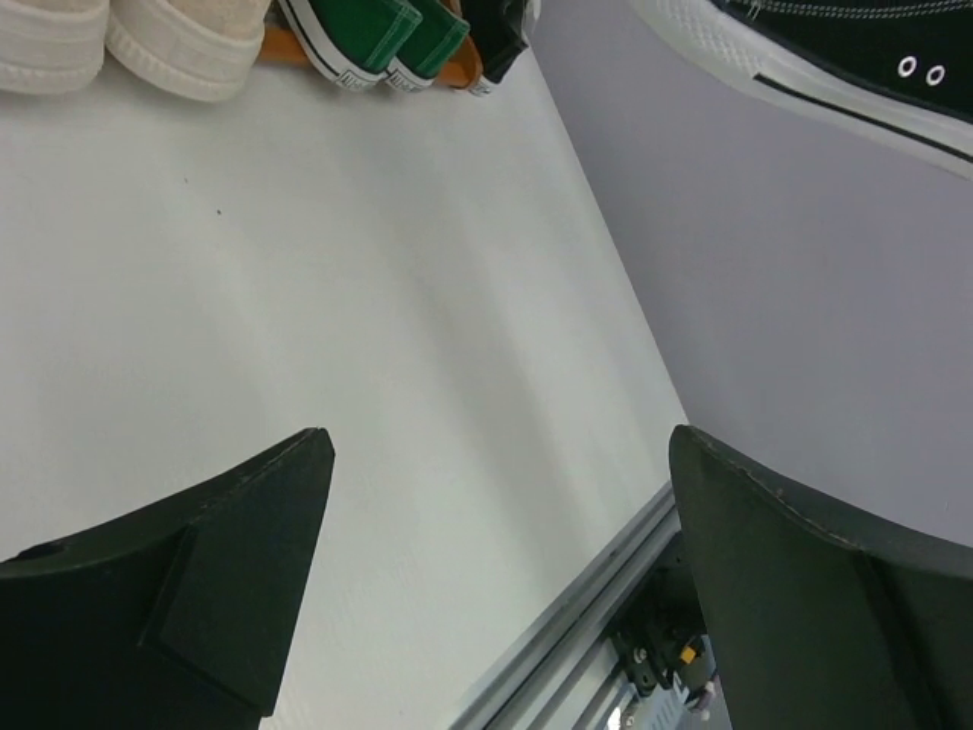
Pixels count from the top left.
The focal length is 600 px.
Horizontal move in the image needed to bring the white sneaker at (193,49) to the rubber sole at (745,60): right.
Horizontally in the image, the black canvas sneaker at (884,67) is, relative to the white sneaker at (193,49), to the right.
